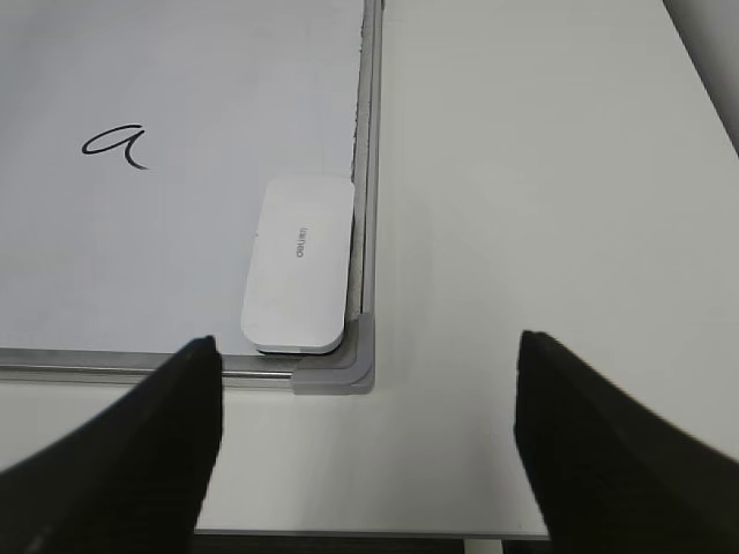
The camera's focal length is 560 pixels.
> what depth is the worktop @ (531,186) at
A rough figure will do.
42 centimetres.
> So how far away from us is the blackboard @ (174,69) in this picture? A rough figure will do.
50 centimetres.
> Estimate depth: the eraser @ (298,263). A rough figure will do.
36 centimetres.
